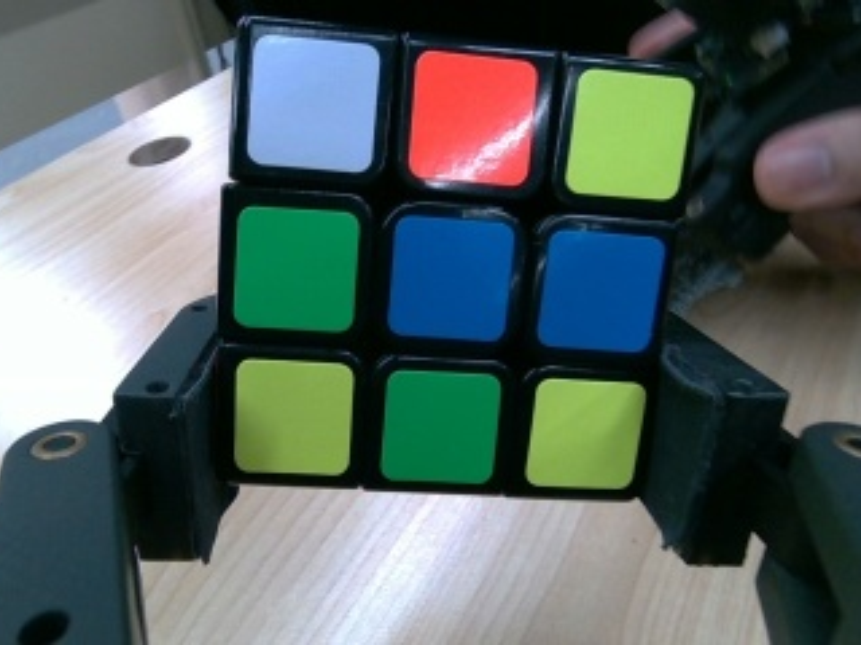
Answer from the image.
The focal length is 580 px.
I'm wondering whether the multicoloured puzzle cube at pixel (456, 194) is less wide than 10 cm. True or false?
true
